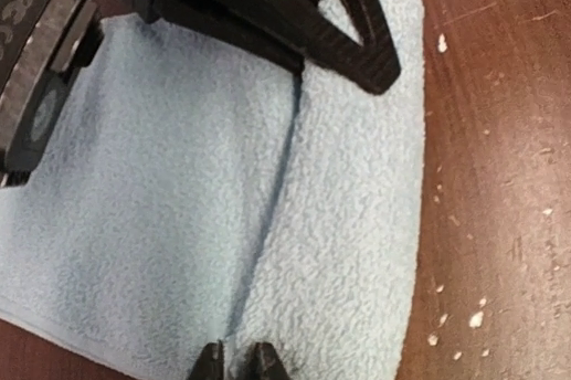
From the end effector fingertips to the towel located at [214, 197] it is 5.5 cm.
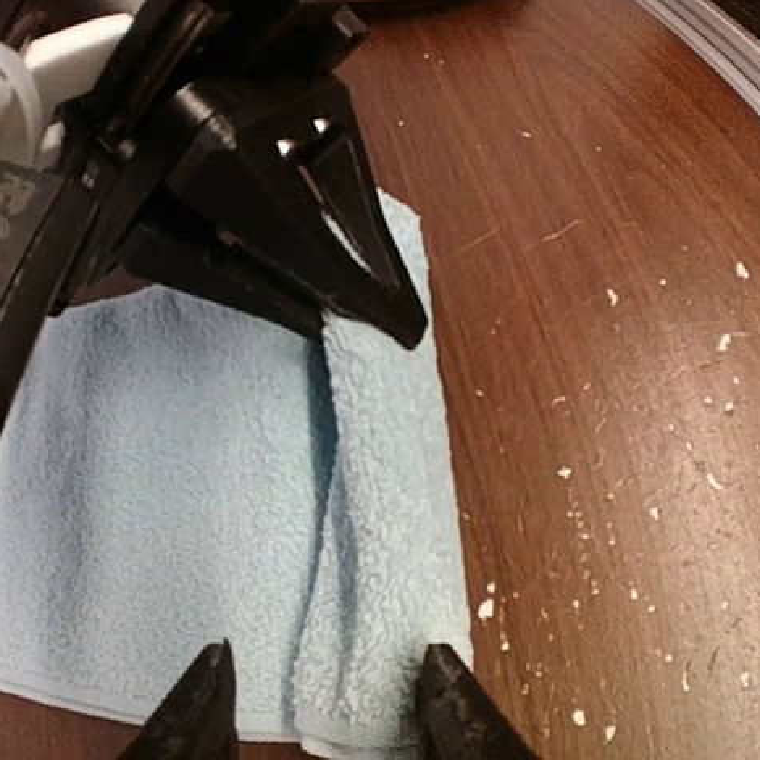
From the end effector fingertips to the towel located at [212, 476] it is 8.8 cm.
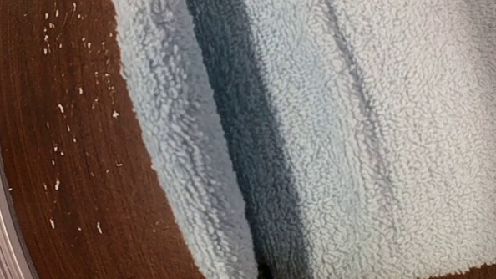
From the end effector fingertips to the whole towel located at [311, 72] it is 7.4 cm.
